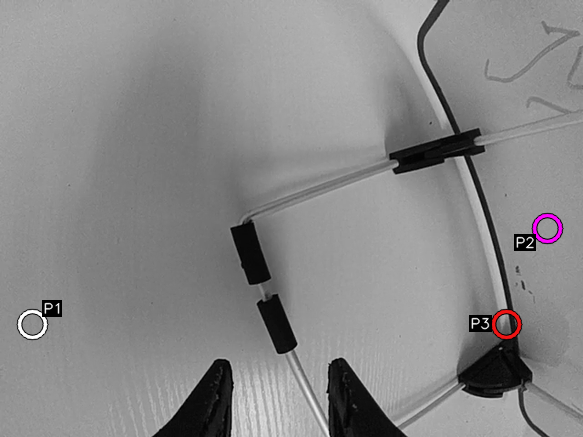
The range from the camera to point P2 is 0.115 meters.
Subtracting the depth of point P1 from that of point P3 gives 0.068 meters.
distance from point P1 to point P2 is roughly 0.267 meters
